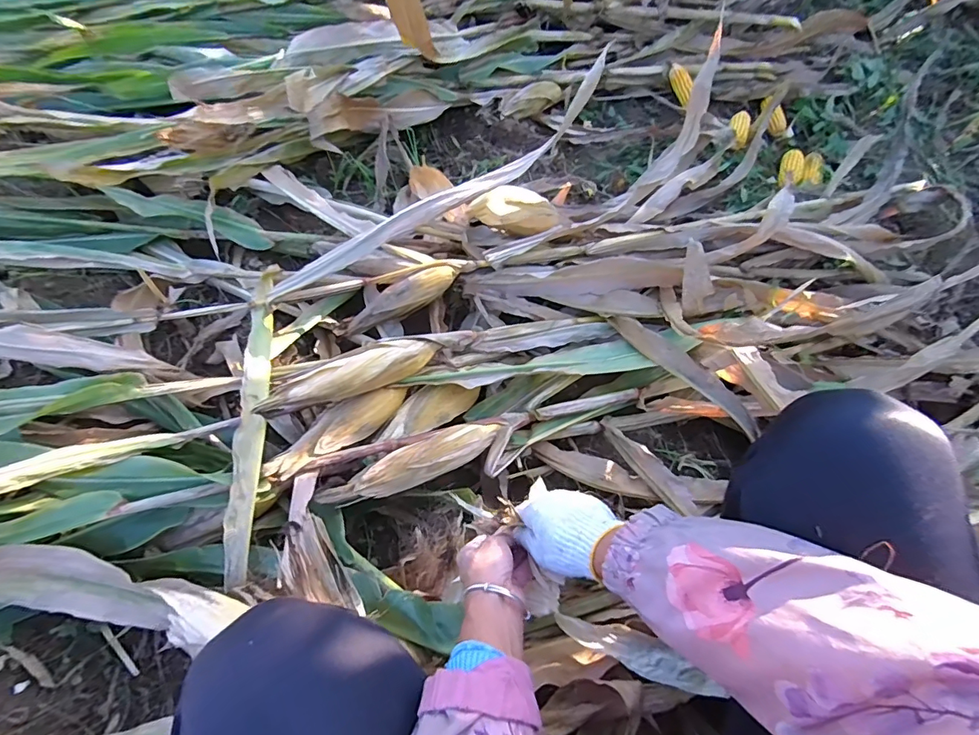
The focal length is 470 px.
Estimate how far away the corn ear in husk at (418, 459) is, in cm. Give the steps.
Endpoints: (321, 503), (500, 426)
Physical size ≈ 28.0 cm
Size in pixels = √((500 - 321)² + (503 - 426)²) = 195 px
Depth = focal length · physical size / size in pixels = 470 · 28.0 / 195 = 67.5 cm
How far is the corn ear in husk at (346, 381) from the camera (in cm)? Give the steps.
Endpoints: (255, 410), (437, 345)
Physical size ≈ 29.6 cm
Size in pixels = √((437 - 255)² + (410 - 345)²) = 193 px
Depth = focal length · physical size / size in pixels = 470 · 29.6 / 193 = 72.1 cm
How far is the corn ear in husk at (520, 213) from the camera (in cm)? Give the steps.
Endpoints: (478, 197), (557, 225)
Physical size ≈ 16.6 cm
Size in pixels = √((557 - 478)² + (225 - 197)²) = 84 px
Depth = focal length · physical size / size in pixels = 470 · 16.6 / 84 = 92.9 cm
